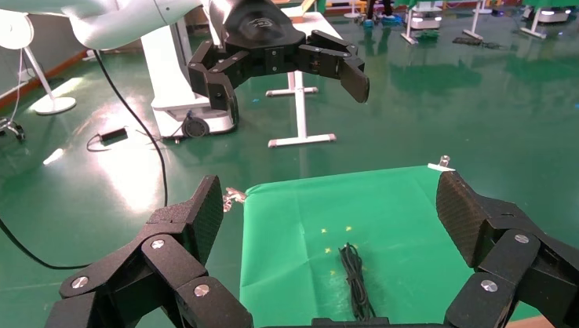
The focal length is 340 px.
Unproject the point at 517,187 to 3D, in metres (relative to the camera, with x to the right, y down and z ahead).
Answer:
(0.988, 0.100, 1.423)

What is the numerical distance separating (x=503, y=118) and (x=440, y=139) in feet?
1.635

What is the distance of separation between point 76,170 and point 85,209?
369mm

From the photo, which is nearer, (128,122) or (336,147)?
(336,147)

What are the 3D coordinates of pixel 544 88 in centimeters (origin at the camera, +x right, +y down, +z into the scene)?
(177.7, -52.8, 227.1)

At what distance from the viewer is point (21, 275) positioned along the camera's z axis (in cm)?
122.1

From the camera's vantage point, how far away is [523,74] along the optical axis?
8.225 ft

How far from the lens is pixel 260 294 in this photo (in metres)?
0.649

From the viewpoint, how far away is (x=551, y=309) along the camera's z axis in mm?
91

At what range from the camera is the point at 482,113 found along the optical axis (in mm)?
2009

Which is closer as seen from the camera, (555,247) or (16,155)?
(555,247)

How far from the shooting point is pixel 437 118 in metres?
1.980

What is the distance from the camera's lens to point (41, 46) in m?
3.051

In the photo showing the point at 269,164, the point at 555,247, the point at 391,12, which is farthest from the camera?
the point at 391,12

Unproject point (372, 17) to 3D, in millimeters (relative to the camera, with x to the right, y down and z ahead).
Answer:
(970, -1712, 3949)

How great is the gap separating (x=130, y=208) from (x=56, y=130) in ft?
3.605

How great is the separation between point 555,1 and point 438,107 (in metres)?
1.966

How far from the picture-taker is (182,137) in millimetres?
2000

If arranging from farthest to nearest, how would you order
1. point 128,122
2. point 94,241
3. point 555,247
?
point 128,122 → point 94,241 → point 555,247

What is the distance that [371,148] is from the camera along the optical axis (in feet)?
5.771

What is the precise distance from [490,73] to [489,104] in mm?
608

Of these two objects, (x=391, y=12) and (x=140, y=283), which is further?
(x=391, y=12)

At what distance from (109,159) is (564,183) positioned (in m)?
2.213
